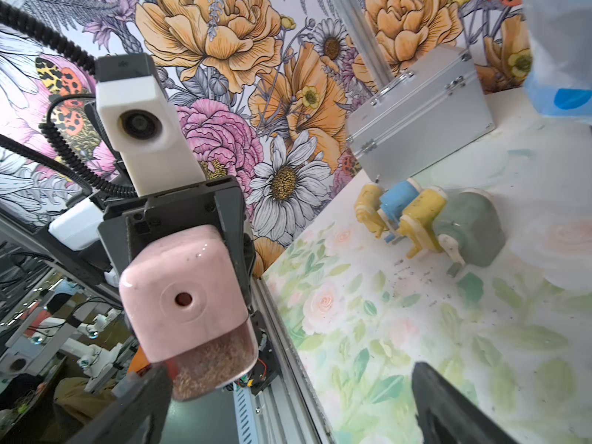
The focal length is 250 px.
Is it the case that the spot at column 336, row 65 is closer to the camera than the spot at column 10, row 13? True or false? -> False
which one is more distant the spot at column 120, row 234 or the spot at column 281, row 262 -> The spot at column 281, row 262
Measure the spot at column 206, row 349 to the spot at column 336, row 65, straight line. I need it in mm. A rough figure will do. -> 828 mm
